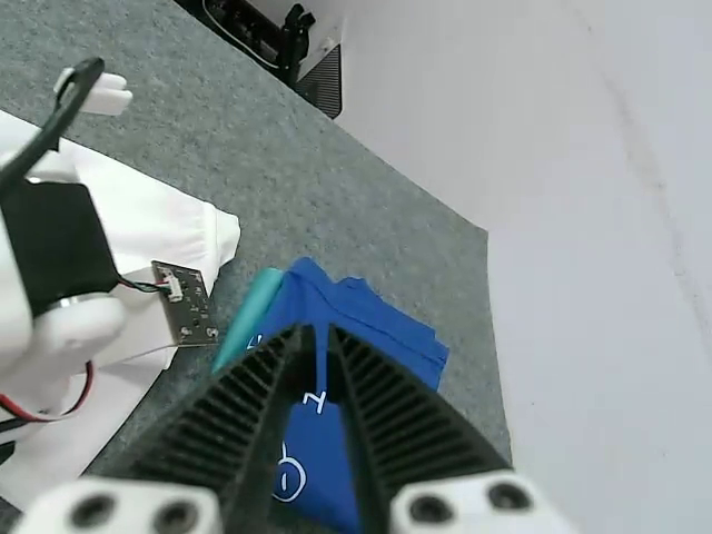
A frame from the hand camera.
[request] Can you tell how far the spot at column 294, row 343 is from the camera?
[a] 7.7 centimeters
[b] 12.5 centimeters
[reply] b
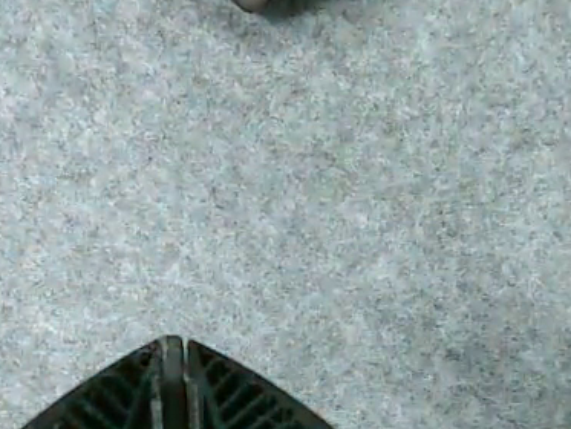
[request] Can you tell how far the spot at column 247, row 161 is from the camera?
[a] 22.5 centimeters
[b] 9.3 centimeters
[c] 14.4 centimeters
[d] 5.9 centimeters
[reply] a
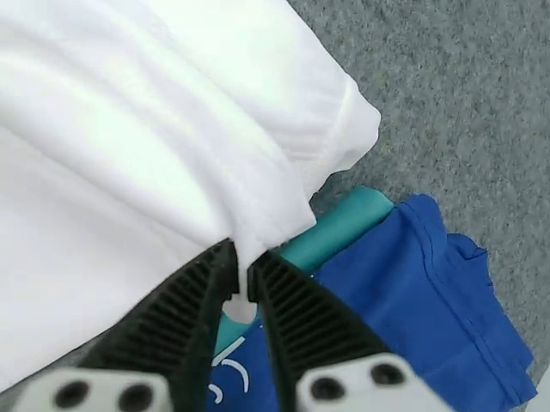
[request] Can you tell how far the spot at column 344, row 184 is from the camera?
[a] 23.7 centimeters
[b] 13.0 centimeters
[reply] a
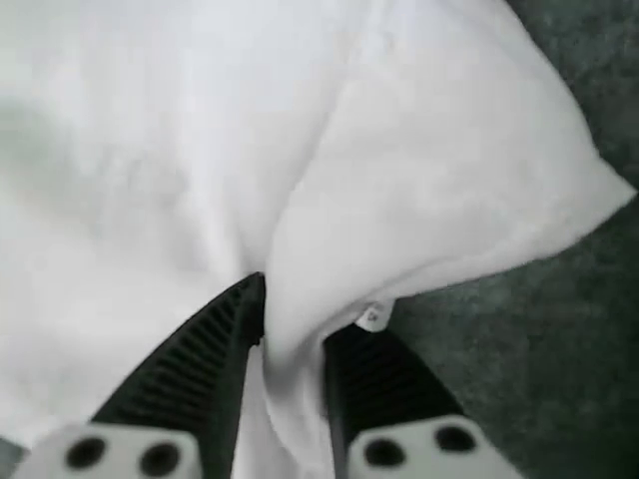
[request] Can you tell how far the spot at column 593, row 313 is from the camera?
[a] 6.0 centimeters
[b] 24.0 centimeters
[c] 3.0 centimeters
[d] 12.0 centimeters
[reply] d
